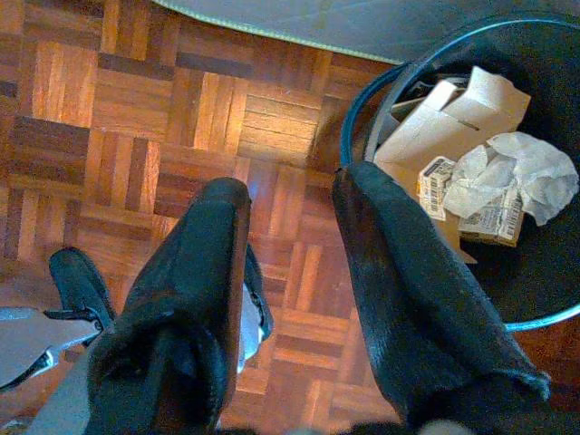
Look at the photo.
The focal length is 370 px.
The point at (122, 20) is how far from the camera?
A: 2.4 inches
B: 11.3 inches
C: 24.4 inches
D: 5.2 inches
C
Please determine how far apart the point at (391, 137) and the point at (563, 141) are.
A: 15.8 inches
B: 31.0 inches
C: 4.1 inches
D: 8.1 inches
D
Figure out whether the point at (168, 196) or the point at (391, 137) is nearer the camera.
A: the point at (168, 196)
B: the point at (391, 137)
B
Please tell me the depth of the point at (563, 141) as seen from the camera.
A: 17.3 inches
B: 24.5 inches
A
